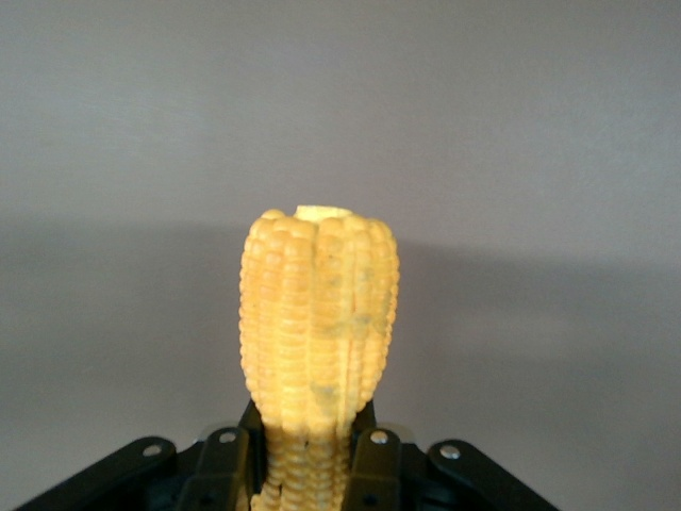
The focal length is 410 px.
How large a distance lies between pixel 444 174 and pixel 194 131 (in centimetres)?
15.2

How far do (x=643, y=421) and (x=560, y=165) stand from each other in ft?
0.575

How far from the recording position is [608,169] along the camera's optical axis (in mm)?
240

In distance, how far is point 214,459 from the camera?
0.107 m

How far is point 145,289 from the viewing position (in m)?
0.264

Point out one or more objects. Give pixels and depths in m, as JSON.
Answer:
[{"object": "corn", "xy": [319, 309], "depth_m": 0.114}]

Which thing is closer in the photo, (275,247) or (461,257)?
(275,247)

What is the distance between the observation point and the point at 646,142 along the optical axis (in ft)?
0.777

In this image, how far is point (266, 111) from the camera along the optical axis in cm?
24.2

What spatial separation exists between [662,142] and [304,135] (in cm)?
20.8

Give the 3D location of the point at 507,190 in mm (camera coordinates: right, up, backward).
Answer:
(97, 40, -244)

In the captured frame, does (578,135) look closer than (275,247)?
No

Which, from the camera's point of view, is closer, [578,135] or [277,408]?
[277,408]

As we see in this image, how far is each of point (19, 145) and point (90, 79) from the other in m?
0.062

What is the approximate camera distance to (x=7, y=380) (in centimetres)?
27.9

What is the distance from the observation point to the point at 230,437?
0.117 meters

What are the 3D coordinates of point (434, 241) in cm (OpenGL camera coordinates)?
(5.6, 1.0, -25.1)

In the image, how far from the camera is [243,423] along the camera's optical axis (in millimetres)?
128
